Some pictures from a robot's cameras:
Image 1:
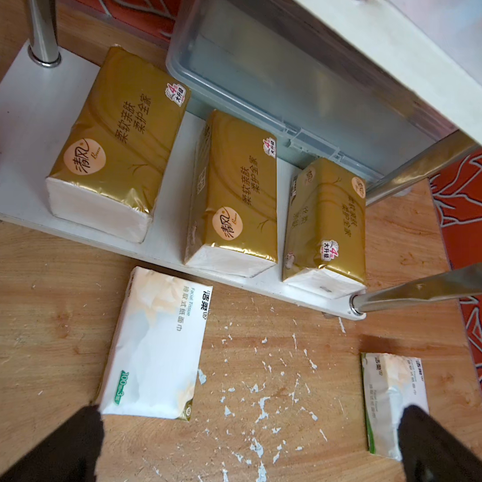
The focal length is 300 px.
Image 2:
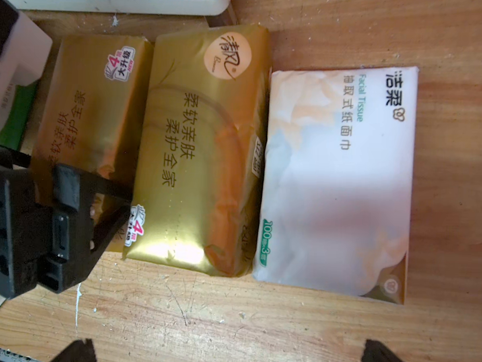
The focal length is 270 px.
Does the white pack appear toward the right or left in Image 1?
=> left
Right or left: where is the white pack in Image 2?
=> right
